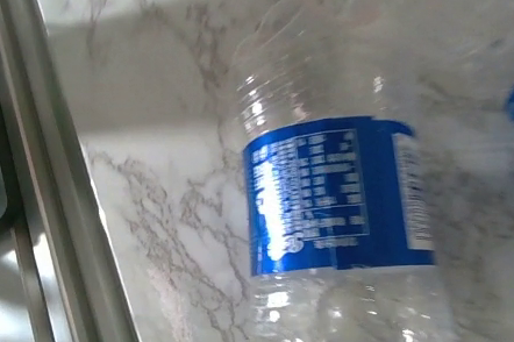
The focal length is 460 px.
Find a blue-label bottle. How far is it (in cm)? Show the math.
Pixel: (338, 213)
Opposite edges: (249, 240), (429, 231)
Span in the image = √((429 − 249)² + (240 − 231)²) = 180 px
True span ≈ 5.1 cm
Depth = focal length × true span / span in the image = 460 × 5.1 / 180 = 13.0 cm
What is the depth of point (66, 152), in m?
0.232
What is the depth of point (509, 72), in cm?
17.6
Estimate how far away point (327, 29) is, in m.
0.142
